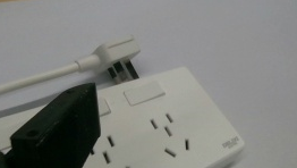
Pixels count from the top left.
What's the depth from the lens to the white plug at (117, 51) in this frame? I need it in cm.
20.1 cm.
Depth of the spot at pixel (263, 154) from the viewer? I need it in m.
0.196 m.
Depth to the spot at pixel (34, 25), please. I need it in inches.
10.1 in.
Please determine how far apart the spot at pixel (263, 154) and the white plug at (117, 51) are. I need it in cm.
14.7 cm.
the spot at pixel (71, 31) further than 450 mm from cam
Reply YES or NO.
NO.
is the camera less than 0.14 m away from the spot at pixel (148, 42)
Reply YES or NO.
NO.
